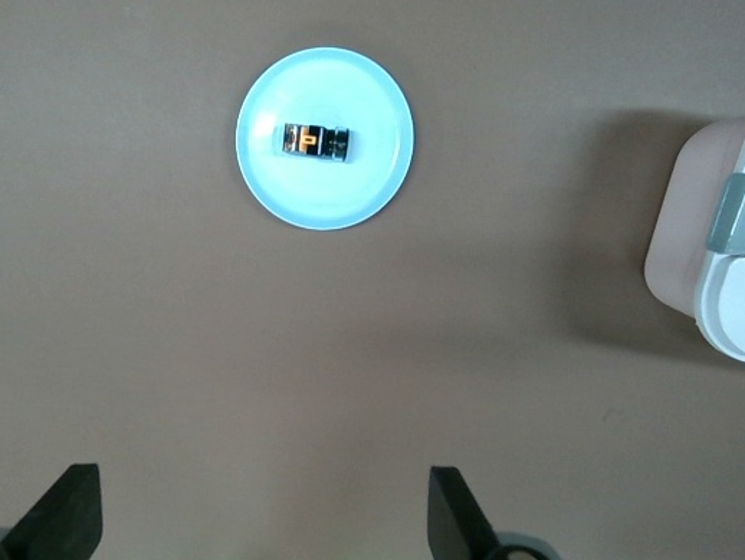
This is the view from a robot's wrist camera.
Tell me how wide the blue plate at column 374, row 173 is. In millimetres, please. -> 185
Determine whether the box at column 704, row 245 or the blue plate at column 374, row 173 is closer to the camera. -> box
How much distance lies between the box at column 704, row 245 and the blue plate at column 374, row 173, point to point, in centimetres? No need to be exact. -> 31
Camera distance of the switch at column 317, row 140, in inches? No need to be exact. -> 22
